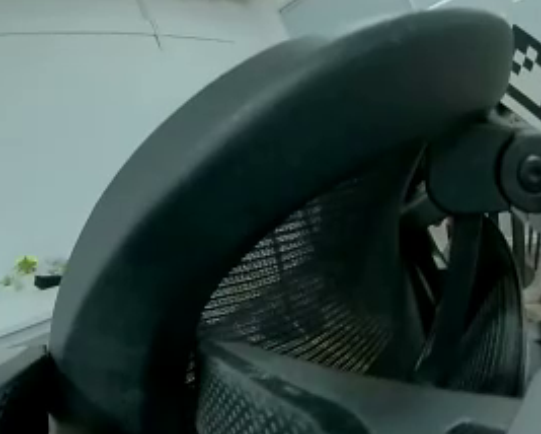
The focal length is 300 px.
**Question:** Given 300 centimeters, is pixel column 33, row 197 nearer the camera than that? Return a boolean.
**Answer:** true

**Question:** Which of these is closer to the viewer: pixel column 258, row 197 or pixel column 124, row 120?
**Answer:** pixel column 258, row 197

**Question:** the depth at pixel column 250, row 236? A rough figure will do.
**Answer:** 8 centimeters

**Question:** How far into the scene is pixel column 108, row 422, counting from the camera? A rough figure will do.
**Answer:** 8 centimeters

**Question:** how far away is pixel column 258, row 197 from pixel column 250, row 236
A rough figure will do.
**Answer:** 1 centimeter

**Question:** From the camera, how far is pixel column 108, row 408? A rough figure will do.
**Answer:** 8 centimeters

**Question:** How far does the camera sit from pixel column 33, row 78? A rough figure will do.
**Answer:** 138 centimeters

